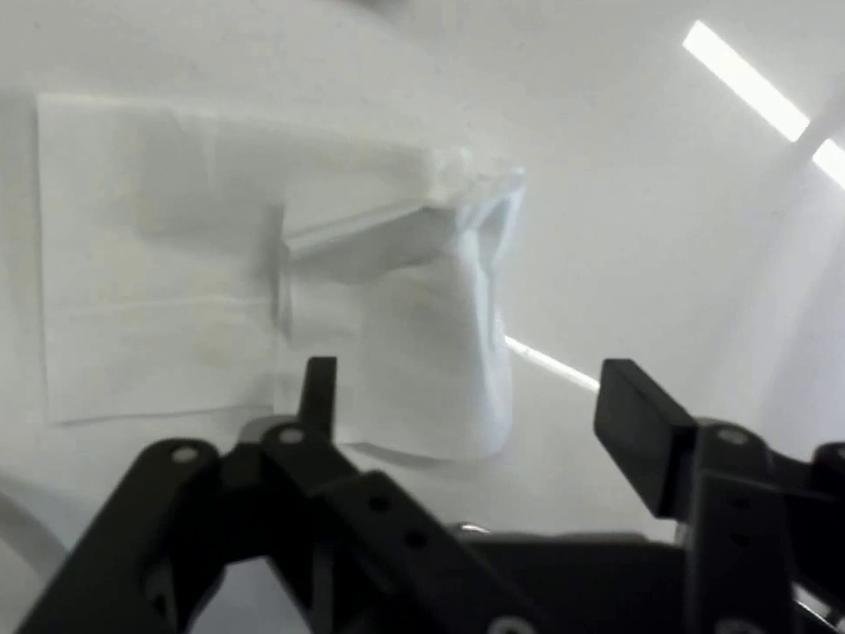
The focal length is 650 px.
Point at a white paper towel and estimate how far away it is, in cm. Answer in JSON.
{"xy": [262, 243], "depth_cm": 17.2}
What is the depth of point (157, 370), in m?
0.175
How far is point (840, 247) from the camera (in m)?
0.242
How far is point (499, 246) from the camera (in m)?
0.194
